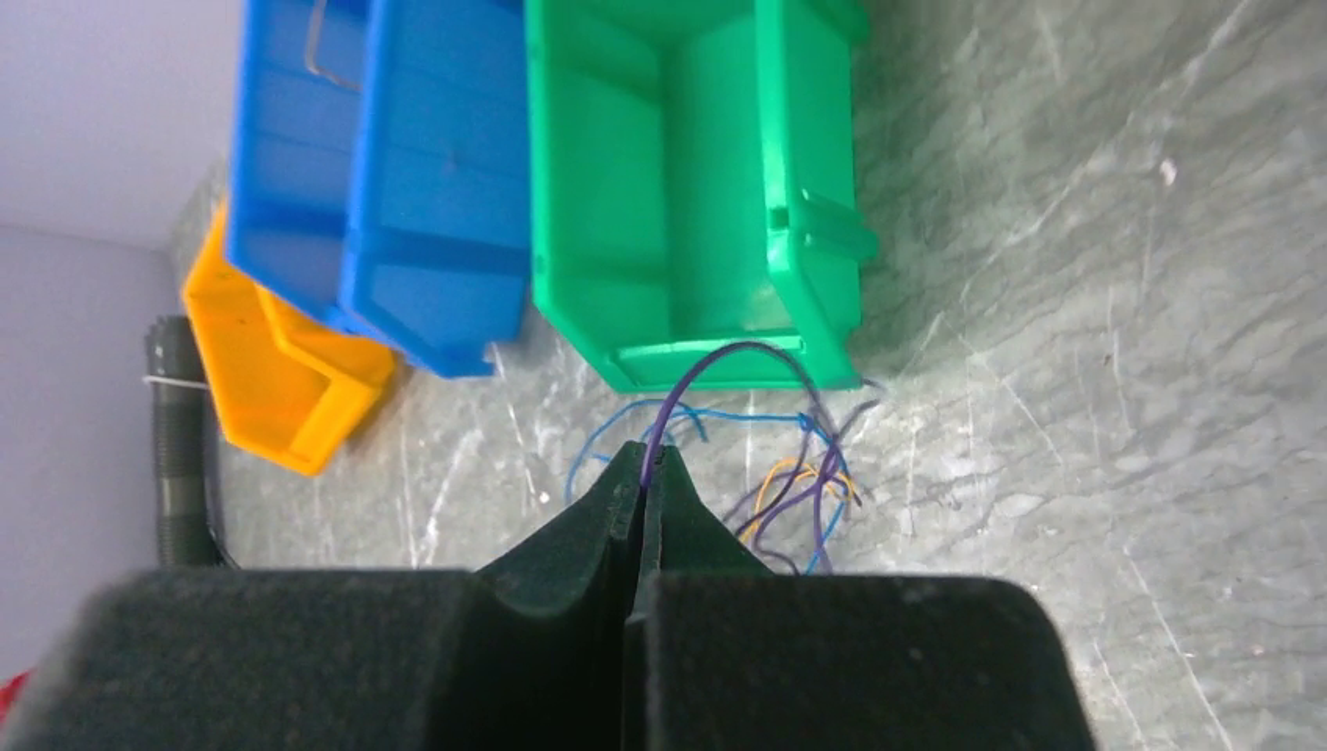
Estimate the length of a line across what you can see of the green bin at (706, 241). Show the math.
Actual size ≈ 12.7 cm
Opposite edges: (534, 196), (853, 191)
Size in pixels = √((853 − 534)² + (196 − 191)²) = 319 px
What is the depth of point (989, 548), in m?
0.25
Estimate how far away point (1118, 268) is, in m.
0.23
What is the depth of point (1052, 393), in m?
0.24
